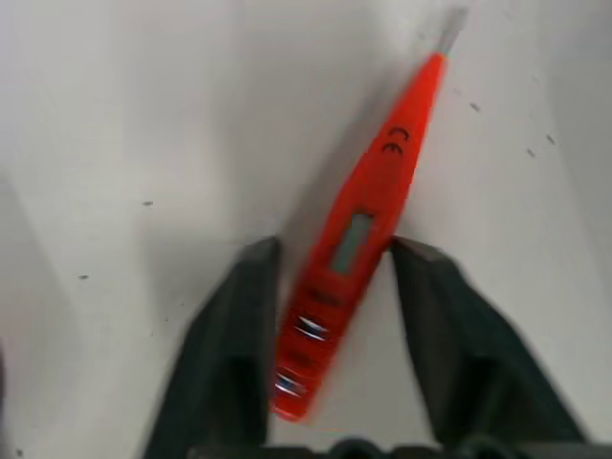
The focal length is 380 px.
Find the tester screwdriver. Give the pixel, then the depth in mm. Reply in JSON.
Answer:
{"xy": [369, 230], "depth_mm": 101}

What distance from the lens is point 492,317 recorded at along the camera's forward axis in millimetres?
72

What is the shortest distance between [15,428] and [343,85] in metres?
0.122

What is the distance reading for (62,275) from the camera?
3.80 inches

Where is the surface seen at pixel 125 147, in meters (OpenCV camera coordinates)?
(-0.048, -0.022, 0.100)

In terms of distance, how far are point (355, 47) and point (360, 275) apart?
0.063m

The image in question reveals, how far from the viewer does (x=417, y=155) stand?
9.8 centimetres

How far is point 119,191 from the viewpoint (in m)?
0.099

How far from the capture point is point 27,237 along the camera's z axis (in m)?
0.097

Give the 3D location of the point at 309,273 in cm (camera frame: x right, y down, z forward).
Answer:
(0.1, 1.1, 9.6)

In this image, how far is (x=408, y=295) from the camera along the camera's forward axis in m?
0.095

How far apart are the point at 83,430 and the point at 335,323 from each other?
0.226 ft

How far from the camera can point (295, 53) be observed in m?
0.104

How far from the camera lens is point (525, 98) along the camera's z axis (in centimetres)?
10.8

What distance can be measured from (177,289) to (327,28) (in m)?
0.082
